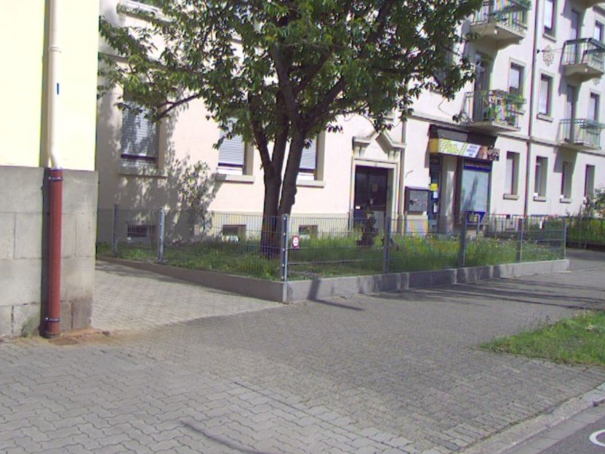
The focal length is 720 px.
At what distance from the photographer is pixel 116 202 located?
11890 mm

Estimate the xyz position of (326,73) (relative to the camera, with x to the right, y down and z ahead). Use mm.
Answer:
(357, -2433, 12115)

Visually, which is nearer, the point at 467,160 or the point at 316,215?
the point at 316,215

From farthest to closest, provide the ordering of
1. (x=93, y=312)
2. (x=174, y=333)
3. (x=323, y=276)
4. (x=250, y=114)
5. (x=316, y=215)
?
(x=316, y=215), (x=250, y=114), (x=323, y=276), (x=93, y=312), (x=174, y=333)

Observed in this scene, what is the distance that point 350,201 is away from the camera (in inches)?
828

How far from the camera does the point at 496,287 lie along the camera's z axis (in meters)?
12.8

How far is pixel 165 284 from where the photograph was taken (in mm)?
10012

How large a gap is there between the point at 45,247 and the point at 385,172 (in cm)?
1728

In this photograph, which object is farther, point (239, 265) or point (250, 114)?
point (250, 114)

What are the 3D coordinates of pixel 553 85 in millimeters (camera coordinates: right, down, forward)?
(10235, -5642, 31842)

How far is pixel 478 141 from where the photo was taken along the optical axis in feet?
85.5

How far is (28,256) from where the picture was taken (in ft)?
21.0

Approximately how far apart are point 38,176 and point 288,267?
5496mm

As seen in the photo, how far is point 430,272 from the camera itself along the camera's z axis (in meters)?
12.5

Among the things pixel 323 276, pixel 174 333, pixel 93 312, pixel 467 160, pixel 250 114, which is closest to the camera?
pixel 174 333

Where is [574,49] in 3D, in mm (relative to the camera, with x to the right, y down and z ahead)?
(11514, -7381, 33266)

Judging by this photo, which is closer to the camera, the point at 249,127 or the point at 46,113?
the point at 46,113

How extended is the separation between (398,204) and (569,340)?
14878 millimetres

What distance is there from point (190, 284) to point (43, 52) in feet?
14.7

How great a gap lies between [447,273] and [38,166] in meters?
8.27

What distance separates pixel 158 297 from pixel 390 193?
1479 centimetres

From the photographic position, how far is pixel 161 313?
8108mm

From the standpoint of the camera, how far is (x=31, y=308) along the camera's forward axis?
6.47m
